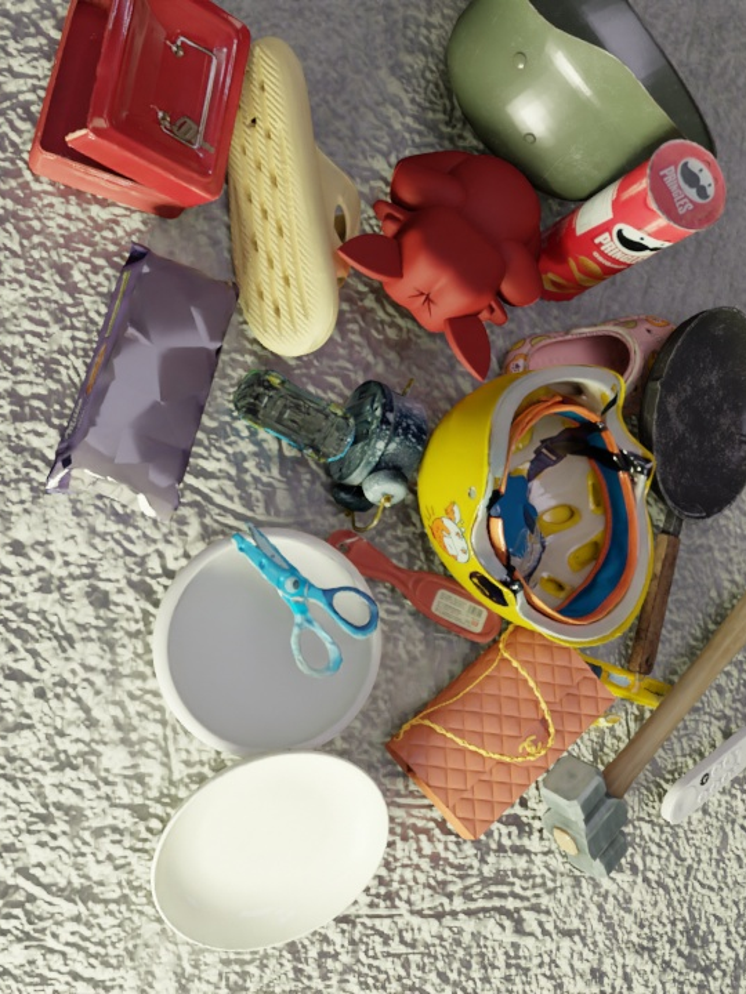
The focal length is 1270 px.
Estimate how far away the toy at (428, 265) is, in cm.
105.2
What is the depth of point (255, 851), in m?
0.949
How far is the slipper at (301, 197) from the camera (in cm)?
102.7
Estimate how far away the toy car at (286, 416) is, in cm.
102.1
